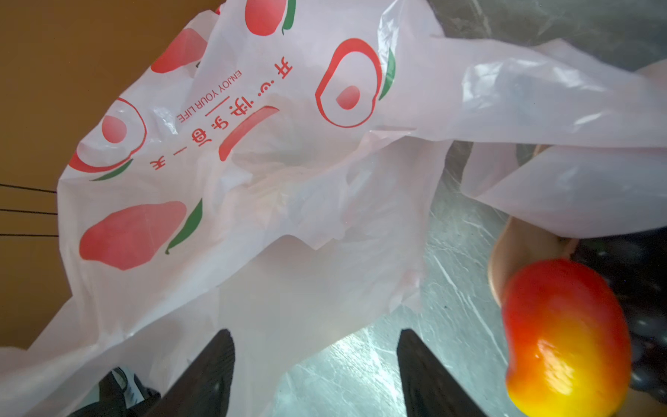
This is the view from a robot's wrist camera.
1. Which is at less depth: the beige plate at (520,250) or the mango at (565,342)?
The mango
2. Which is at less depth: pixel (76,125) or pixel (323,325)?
Pixel (323,325)
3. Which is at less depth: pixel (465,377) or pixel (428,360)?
Pixel (428,360)
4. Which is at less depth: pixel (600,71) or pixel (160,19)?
Pixel (600,71)
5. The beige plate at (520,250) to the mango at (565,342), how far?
Approximately 59 mm
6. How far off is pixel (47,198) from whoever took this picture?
Approximately 363 mm
